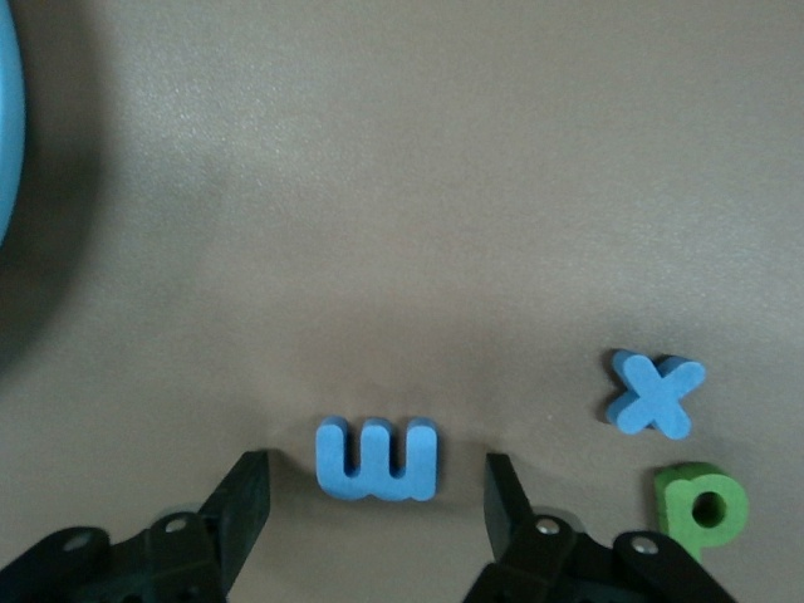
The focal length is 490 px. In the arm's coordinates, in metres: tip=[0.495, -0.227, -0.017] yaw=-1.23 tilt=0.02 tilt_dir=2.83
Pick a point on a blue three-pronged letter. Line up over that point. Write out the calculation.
Blue three-pronged letter: at (378, 459)
Spot straight below the gripper: (375, 491)
Gap right in the picture ≈ 0.003 m
Gap up in the picture ≈ 0.018 m
Picture right, in the arm's axes = (cos(yaw), sin(yaw)) = (cos(-1.23), sin(-1.23)) = (0.334, -0.942)
Picture up, in the arm's axes = (-sin(yaw), cos(yaw)) = (0.942, 0.334)
Move = gap right · picture right + gap up · picture up = 0.003 · (0.334, -0.942) + 0.018 · (0.942, 0.334) = (0.018, 0.003) m
New position = tip + move = (0.495, -0.227) + (0.018, 0.003) = (0.513, -0.224) m
Length of the move = √(0.018² + 0.003²) = 0.018 m
Lined up to begin with (within 0.02 m)? 0.018 < 0.02, so yes
